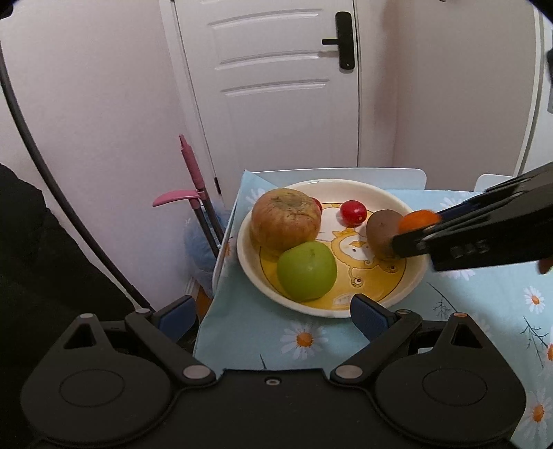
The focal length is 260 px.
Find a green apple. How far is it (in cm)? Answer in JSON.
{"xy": [306, 269], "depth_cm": 20.9}
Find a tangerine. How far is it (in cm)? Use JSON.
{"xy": [415, 220], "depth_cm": 16.7}
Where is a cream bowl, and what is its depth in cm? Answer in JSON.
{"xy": [249, 263], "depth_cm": 24.8}
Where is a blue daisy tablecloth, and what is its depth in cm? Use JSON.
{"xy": [484, 310], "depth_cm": 19.7}
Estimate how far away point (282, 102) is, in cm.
106.5
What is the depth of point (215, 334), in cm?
21.3
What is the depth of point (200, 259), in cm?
95.6
